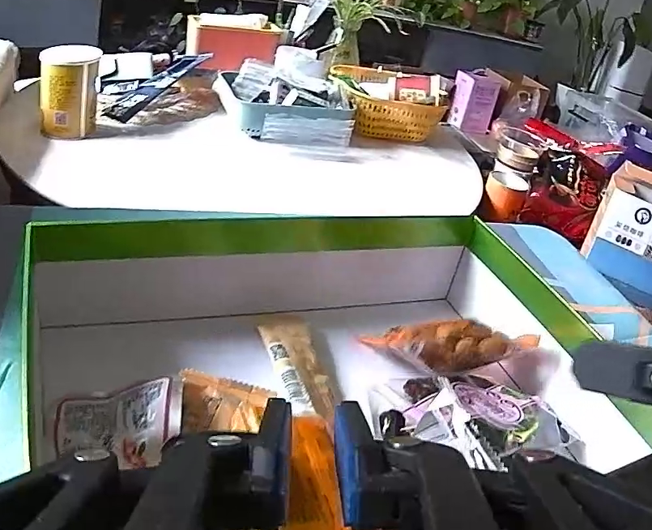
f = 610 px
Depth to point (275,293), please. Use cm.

36.1 centimeters.

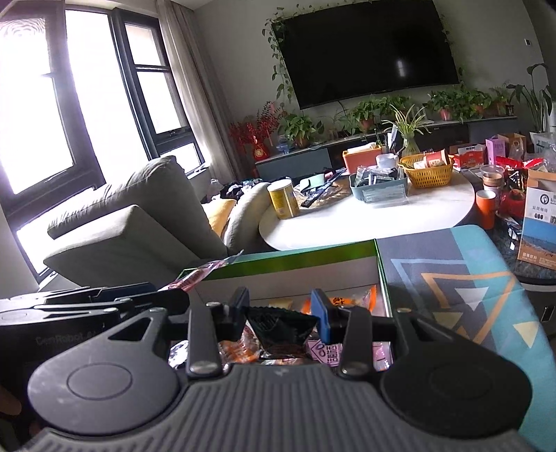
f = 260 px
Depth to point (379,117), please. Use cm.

198.4 centimeters.

